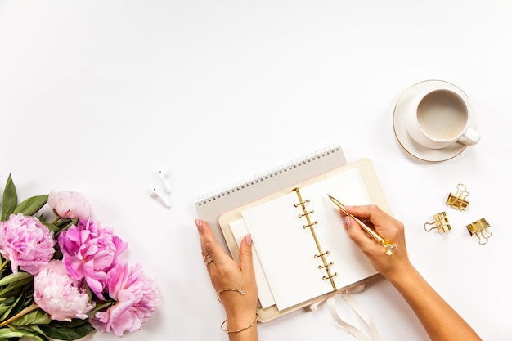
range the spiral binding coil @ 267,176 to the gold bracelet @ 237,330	255 millimetres
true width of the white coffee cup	99 millimetres
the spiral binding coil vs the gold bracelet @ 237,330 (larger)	The spiral binding coil
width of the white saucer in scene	134 millimetres
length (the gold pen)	138 millimetres
